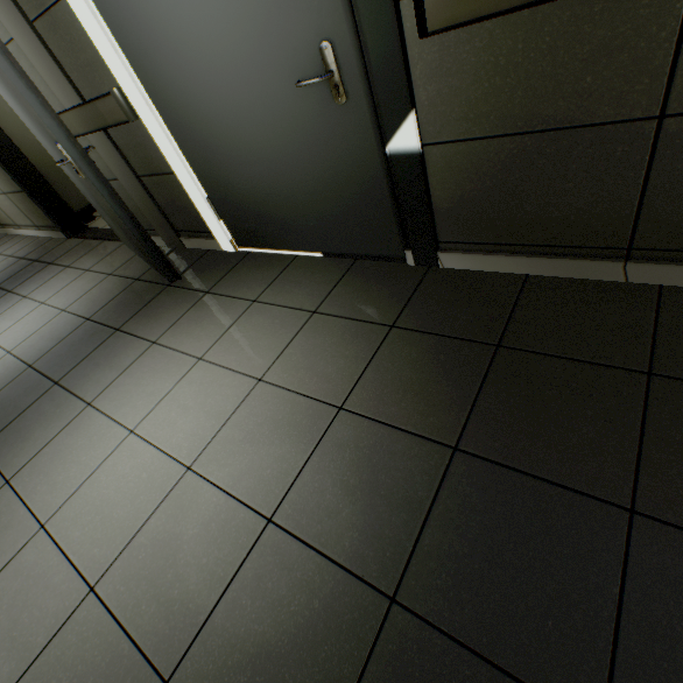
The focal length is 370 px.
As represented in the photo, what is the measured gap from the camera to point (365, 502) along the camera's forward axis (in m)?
1.27

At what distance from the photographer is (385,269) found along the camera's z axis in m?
2.17

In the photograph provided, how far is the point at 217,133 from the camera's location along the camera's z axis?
2172 millimetres

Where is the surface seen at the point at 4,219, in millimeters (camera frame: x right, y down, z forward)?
(-5276, -1906, 5916)

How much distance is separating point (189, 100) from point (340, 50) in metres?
1.06

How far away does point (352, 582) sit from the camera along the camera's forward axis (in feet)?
3.68

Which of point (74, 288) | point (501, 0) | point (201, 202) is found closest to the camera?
point (501, 0)

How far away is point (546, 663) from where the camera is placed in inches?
34.4

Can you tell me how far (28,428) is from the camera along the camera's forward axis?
222cm

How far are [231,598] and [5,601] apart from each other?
100 cm

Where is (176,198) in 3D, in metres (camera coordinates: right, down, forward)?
(-1.28, -1.11, 2.92)

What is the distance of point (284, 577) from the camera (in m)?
1.19

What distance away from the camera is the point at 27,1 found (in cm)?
221

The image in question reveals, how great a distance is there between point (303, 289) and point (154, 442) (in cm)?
116

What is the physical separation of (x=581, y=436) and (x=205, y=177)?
257 centimetres

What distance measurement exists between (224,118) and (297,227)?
707 mm

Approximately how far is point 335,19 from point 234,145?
960 millimetres

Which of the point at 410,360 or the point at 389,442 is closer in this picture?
the point at 389,442

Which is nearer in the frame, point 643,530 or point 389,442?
point 643,530

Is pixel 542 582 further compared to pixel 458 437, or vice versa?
pixel 458 437

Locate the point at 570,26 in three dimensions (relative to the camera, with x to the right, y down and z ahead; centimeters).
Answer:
(69, -95, 111)

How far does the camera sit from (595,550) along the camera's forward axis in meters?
0.99

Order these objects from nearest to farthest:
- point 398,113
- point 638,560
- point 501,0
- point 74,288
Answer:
point 638,560 < point 501,0 < point 398,113 < point 74,288
